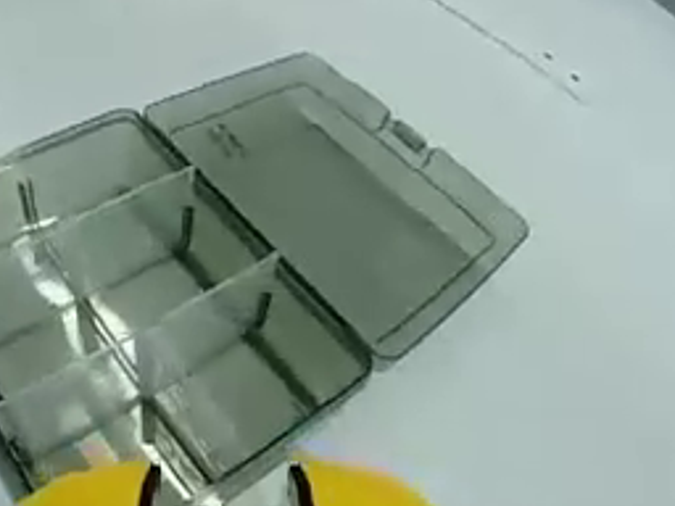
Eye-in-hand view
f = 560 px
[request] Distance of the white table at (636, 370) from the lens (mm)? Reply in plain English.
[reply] The camera sees the white table at (636, 370) at a depth of 282 mm.
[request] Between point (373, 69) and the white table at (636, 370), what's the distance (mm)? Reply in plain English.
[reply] Going straight from point (373, 69) to the white table at (636, 370) covers 272 mm.
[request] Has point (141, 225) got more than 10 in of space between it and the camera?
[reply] nope
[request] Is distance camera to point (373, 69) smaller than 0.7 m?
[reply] yep
